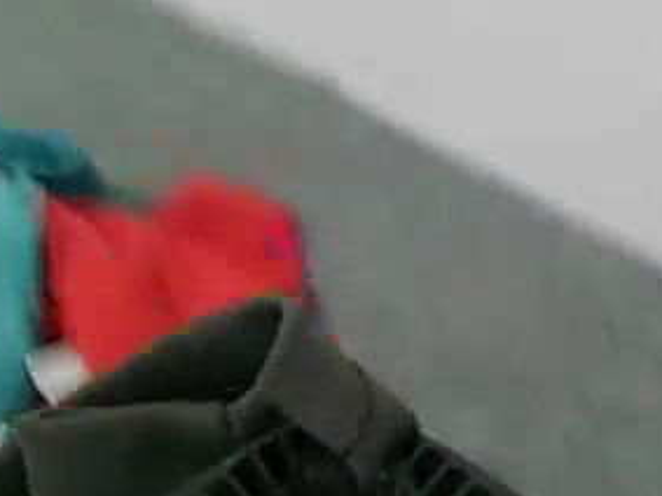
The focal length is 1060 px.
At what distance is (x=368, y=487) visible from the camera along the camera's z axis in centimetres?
12.6

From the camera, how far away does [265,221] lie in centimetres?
46.8

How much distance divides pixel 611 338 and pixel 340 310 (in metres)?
0.115

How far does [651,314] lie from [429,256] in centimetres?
9.9

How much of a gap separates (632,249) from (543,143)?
0.062 metres

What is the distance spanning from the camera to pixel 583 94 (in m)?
0.438

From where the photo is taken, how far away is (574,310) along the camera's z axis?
451mm

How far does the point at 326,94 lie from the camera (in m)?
0.517

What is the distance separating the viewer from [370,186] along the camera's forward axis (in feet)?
1.607

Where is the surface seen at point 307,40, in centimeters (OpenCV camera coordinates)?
(-1.1, -10.1, 51.9)

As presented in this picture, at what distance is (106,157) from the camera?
50.5cm

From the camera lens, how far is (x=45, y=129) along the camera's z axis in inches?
20.30

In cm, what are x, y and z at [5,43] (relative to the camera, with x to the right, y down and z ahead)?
(-16.5, -10.4, 55.6)

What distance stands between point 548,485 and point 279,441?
0.301 m

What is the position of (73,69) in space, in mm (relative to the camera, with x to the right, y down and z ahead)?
(-128, -89, 540)

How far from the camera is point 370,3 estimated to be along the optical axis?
469 millimetres
